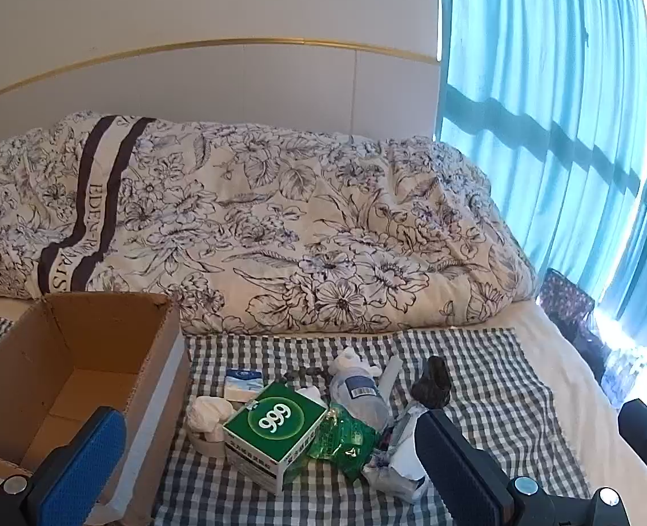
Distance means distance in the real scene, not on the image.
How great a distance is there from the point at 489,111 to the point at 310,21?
82.8cm

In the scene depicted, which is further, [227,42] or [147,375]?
[227,42]

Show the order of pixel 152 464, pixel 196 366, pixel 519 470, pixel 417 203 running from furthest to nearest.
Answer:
1. pixel 417 203
2. pixel 196 366
3. pixel 519 470
4. pixel 152 464

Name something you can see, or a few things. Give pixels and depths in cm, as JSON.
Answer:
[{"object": "green box", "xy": [273, 433], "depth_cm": 32.8}]

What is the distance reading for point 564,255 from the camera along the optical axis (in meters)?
1.742

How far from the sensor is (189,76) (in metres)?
1.100

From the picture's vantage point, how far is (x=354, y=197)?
0.773 m

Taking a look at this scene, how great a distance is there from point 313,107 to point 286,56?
0.216m

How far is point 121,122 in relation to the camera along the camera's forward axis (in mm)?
808

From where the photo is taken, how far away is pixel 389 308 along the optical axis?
0.599 m

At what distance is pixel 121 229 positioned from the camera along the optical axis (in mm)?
712

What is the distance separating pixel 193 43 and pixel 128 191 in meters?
0.716

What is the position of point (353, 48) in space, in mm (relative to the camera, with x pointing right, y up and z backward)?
(140, 794, -1125)

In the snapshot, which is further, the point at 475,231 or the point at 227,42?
the point at 227,42

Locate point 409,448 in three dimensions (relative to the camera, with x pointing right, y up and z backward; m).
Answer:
(0.102, -0.201, -0.345)

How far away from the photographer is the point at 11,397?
291mm

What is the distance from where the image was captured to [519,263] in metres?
0.657

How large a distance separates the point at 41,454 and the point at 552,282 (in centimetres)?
227.2
